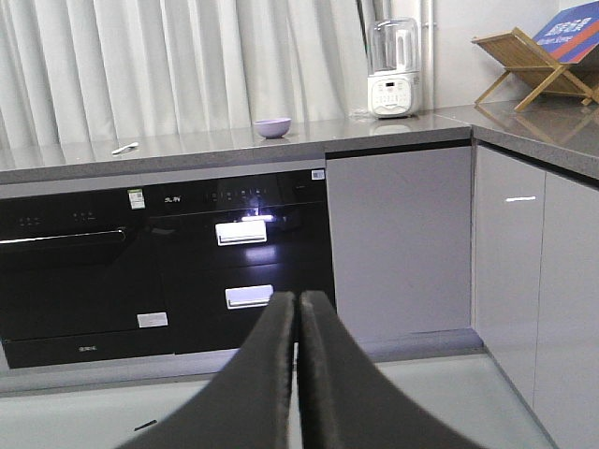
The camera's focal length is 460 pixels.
- does pixel 348,201 exceed 80 centimetres in distance from the camera
Write 1 for yes and 0 for no.
- 1
- Which one is deeper in the image, pixel 168,136 or pixel 314,146?
- pixel 168,136
- checking depth order, pixel 475,204 or pixel 108,65 nearer the camera?
- pixel 475,204
- If you measured straight from pixel 168,136 to pixel 108,65 with a ruler, what would you get? Give it in centimetres. Don't use digits.
- thirty-six centimetres
